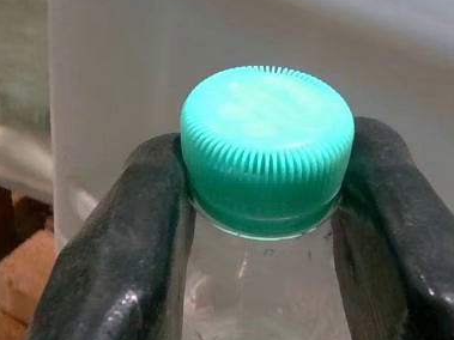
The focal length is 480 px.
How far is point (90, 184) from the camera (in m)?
0.372
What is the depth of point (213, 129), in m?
0.078
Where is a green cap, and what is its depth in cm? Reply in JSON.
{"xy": [266, 132], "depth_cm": 7.7}
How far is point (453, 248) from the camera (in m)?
0.060
